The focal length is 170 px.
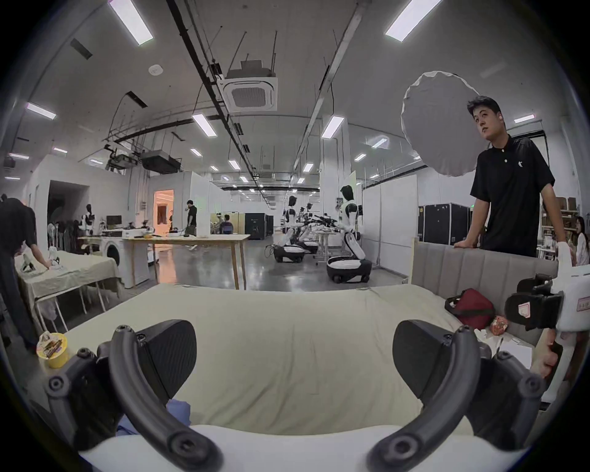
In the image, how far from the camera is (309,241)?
537.8cm

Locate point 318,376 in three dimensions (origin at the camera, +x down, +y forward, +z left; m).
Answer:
(0.428, 0.421, -0.071)

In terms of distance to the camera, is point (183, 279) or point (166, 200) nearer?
point (183, 279)

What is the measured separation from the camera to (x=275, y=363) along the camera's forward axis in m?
0.48

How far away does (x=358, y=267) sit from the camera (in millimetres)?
2543

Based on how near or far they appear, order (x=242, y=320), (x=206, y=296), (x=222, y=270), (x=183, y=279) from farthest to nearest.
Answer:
(x=222, y=270) → (x=183, y=279) → (x=206, y=296) → (x=242, y=320)

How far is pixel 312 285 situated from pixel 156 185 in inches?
300.11

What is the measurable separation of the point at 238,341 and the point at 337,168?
20.766 ft

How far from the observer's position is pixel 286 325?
2.402ft

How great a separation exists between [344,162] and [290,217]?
3.56 m

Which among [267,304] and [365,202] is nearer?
[267,304]

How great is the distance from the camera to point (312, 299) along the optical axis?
1.04 meters

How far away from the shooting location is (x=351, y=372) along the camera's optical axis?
42.6cm

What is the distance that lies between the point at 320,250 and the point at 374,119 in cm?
543.9

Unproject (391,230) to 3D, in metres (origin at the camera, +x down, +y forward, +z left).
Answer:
(-0.124, 3.038, -1.844)

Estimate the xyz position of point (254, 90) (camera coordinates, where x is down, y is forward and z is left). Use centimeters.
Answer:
(-256.8, 231.6, 71.6)

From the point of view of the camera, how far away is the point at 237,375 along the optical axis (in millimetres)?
408

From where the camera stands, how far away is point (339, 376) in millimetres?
415

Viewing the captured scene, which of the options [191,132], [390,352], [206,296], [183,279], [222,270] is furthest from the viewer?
[191,132]

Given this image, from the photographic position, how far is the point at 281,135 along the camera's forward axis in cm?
698.7

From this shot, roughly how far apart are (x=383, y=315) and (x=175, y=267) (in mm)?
4024

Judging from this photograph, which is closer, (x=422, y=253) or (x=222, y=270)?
(x=422, y=253)

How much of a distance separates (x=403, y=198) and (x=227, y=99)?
3709 mm
